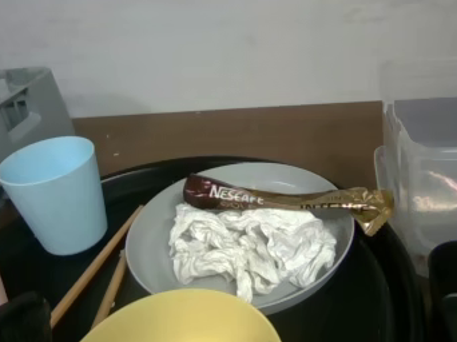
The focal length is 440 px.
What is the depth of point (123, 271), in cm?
35.3
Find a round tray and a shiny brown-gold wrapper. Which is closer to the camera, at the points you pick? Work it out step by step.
Round tray: pixel (352, 331), depth ≈ 28.2 cm
Shiny brown-gold wrapper: pixel (209, 194), depth ≈ 36.9 cm
Compare the depths: 28.2 < 36.9
Answer: round tray
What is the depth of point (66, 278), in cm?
35.4
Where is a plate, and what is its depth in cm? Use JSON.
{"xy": [277, 178], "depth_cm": 42.7}
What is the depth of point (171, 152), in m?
0.537
